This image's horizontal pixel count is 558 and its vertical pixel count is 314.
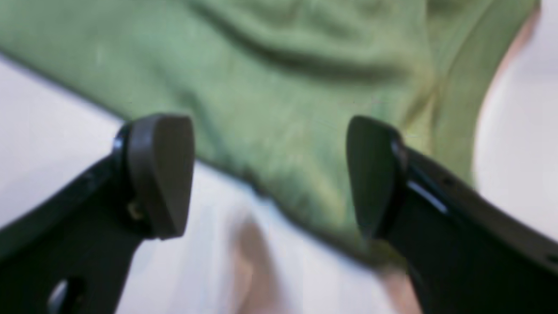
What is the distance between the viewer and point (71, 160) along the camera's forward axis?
5.99 inches

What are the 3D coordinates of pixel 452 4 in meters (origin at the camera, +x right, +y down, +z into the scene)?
(0.106, -0.093, 0.183)

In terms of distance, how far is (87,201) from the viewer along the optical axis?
63 mm

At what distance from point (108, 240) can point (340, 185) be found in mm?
114

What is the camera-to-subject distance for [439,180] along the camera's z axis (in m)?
0.072

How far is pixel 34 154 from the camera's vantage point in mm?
152

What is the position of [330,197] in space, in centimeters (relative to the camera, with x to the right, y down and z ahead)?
(2.6, 2.1, 15.4)

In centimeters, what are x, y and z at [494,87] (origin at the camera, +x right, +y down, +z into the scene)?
(12.3, -4.0, 17.2)

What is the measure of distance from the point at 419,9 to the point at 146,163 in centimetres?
18.5

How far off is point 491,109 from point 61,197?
20.1 centimetres

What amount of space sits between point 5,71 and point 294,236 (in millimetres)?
188

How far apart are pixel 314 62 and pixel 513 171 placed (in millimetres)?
124

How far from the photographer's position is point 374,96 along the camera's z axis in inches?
6.60

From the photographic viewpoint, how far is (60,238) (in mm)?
55

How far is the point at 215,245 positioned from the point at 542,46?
0.222 meters

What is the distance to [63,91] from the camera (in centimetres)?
16.0

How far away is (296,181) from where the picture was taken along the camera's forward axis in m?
0.155

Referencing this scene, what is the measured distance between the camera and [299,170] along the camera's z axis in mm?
156
